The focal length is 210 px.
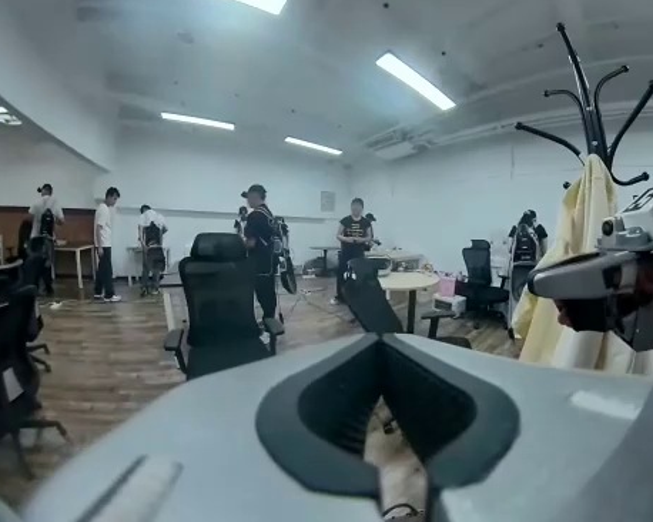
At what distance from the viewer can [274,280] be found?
232.0 centimetres

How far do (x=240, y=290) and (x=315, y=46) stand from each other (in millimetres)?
2861

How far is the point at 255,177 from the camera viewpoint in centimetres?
456.6

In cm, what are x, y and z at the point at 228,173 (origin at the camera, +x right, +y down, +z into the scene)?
(-212.6, -177.3, 427.8)

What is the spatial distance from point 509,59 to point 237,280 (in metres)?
3.942

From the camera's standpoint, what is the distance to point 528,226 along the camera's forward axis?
1700 mm

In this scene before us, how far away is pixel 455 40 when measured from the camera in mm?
1433

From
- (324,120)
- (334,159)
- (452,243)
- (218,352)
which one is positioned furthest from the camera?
(334,159)

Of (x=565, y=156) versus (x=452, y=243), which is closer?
(x=565, y=156)

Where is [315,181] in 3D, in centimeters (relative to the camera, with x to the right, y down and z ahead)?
(-31.8, -199.0, 527.0)

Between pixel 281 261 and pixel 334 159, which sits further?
pixel 334 159

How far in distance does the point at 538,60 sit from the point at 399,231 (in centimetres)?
381.4

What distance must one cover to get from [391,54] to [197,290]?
2.360 m

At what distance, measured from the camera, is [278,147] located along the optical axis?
463.3 cm

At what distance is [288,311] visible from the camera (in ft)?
10.274

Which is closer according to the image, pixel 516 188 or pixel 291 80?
pixel 516 188

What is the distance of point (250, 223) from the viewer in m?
2.116

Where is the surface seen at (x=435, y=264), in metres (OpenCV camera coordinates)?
(1.921, 0.105, 3.510)

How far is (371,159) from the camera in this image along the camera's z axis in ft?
15.941

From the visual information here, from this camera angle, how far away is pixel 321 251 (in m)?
5.660

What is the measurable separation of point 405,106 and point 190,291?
153.24 inches

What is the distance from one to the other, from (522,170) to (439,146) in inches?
63.05

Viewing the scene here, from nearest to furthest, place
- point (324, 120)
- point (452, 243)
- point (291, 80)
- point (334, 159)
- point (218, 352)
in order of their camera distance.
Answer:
point (218, 352), point (291, 80), point (452, 243), point (324, 120), point (334, 159)
